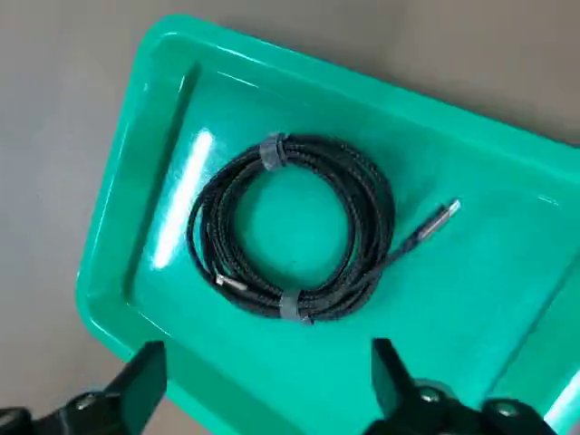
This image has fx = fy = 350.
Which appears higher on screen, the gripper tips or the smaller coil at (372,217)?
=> The smaller coil at (372,217).
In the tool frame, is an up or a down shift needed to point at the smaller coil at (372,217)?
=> Up.
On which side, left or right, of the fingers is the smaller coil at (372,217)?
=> Right.
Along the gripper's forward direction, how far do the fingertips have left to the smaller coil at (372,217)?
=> 5.7cm.
